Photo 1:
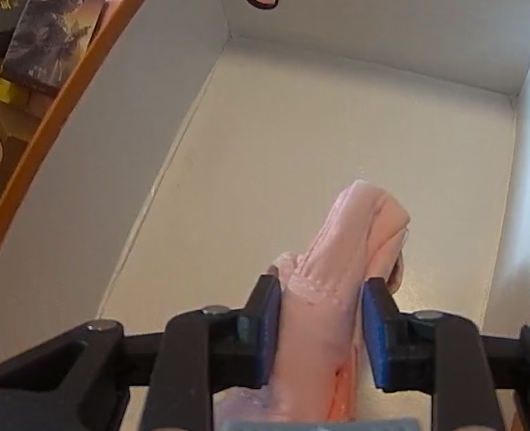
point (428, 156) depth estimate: 11 inches
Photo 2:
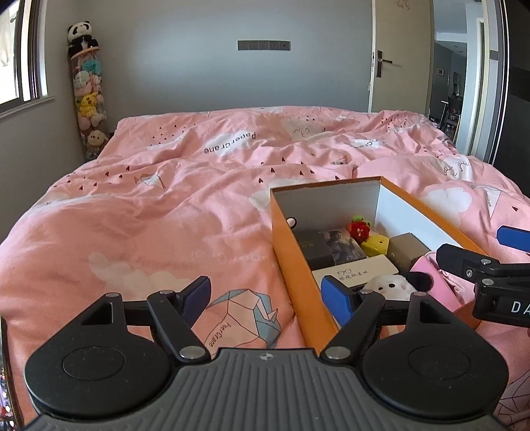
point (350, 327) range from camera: 3 inches
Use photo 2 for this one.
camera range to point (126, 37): 53 inches
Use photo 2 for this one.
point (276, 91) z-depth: 67 inches
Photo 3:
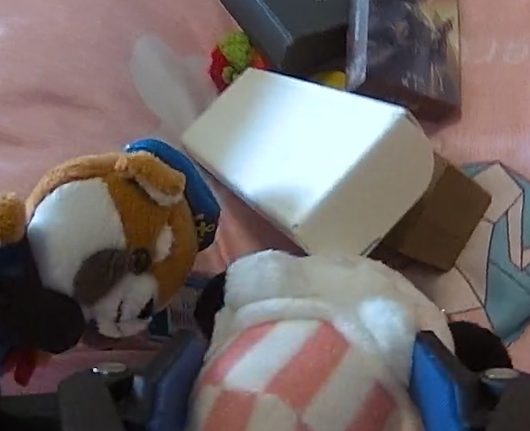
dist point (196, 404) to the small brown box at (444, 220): 7 inches
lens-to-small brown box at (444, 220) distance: 10 inches
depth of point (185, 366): 4 inches
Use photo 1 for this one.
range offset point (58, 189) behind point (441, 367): 6 inches
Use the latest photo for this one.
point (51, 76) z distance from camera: 12 inches
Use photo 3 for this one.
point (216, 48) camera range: 14 inches
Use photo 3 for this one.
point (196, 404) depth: 4 inches
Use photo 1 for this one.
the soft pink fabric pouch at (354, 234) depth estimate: 5 inches
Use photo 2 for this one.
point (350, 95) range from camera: 67 inches
